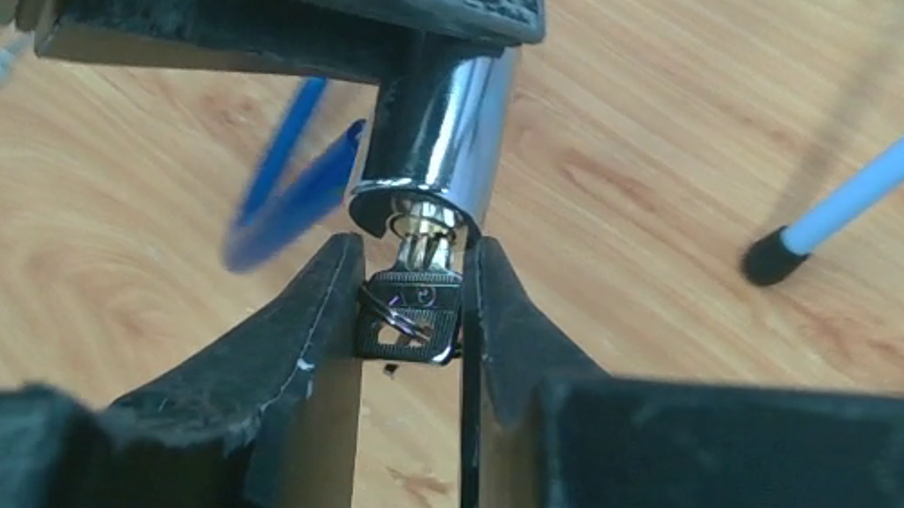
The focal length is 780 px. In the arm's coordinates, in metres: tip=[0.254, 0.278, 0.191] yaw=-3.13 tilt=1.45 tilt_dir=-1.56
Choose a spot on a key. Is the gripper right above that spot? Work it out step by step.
Key: pixel (407, 308)
Where the gripper would land: (402, 256)
Error right in the image: about 0.001 m
Error up in the image: about -0.019 m
Image right, in the arm's axes = (cos(yaw), sin(yaw)) = (cos(-3.13), sin(-3.13)) = (-1.000, -0.012)
Image up, in the arm's axes = (-sin(yaw), cos(yaw)) = (0.012, -1.000)
Move = error right * image right + error up * image up = 0.001 * (-1.000, -0.012) + (-0.019) * (0.012, -1.000) = (-0.001, 0.019) m
Target = tip + move = (0.254, 0.278) + (-0.001, 0.019) = (0.253, 0.297) m
Distance to move = sqrt((-0.001)^2 + 0.019^2) = 0.019 m
Lined up (within 0.02 m)? 0.019 < 0.02, so yes
